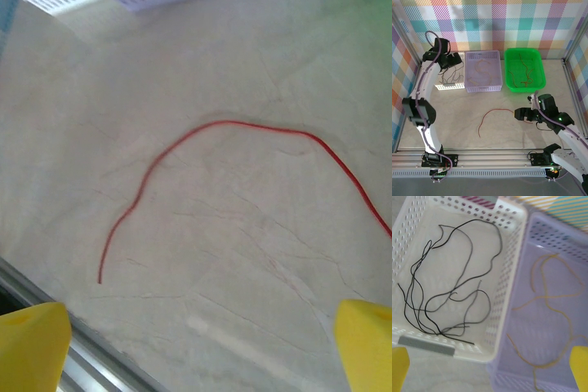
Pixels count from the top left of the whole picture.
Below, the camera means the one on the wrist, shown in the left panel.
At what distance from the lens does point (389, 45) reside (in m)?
0.236

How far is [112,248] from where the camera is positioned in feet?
1.194

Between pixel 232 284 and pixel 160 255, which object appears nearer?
pixel 232 284

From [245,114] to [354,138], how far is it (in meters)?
0.097

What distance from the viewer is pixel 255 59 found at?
0.299 m

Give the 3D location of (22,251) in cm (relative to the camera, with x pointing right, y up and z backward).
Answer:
(-25.7, -8.2, -47.1)

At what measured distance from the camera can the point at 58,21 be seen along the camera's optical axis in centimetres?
53.0

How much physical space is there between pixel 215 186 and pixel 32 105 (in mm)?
399

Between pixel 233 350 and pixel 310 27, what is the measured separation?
280mm

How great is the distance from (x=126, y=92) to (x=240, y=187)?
208 mm

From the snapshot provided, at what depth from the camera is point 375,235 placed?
0.219 metres

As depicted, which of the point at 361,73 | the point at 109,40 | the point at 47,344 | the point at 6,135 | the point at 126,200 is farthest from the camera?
the point at 6,135

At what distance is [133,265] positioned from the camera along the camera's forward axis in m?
0.340

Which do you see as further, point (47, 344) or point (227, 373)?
point (227, 373)

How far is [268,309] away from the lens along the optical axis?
0.826 ft

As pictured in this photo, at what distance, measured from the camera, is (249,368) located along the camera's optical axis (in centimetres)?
25.2

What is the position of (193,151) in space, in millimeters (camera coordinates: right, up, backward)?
(-3, 45, -322)
